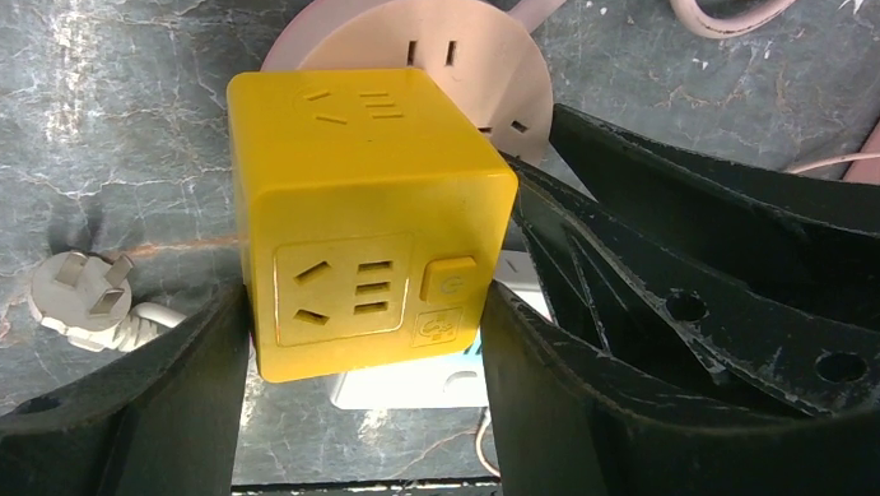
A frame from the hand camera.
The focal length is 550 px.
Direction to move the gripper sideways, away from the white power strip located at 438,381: left.
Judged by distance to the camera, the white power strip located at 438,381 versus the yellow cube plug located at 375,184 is farther.
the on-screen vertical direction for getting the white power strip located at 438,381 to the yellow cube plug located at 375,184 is up
